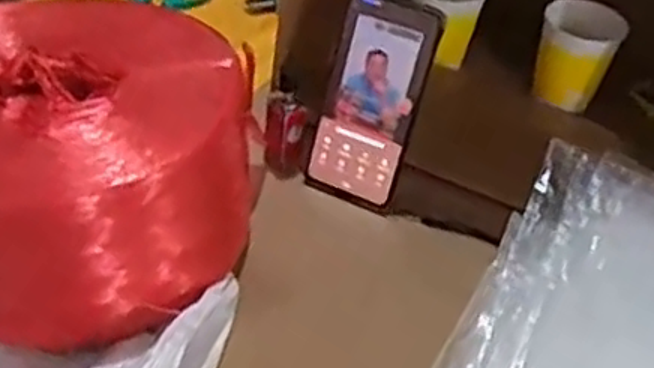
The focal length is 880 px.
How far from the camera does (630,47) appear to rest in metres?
0.909

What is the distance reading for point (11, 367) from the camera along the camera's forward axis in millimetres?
559

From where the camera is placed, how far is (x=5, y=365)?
55.9 cm

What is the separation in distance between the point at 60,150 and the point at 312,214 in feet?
0.837

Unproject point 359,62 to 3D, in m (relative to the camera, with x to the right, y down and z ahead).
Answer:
(0.024, -0.094, 0.688)

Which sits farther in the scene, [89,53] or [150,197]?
[89,53]

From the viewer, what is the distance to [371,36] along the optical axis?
0.682m

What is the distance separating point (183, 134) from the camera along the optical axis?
568 millimetres

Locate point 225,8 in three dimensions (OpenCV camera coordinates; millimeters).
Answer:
(-112, -194, 976)

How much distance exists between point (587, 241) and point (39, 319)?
371 millimetres

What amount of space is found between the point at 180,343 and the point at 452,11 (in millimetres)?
463

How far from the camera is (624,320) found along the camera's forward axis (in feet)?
1.875

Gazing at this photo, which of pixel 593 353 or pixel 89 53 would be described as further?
pixel 89 53

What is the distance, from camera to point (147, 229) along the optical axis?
22.05 inches

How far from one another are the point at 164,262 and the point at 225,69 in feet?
0.482

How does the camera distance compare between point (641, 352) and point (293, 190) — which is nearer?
point (641, 352)

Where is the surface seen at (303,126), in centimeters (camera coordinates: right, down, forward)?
(-1.9, -4.7, 73.1)

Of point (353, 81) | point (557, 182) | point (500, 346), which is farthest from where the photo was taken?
point (353, 81)

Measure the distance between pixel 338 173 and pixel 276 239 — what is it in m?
0.076

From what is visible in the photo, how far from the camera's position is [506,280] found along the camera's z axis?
0.570 m

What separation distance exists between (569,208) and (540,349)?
0.109 meters

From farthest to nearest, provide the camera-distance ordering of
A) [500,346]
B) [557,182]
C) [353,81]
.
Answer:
1. [353,81]
2. [557,182]
3. [500,346]

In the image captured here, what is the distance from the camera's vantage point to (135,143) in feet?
1.820
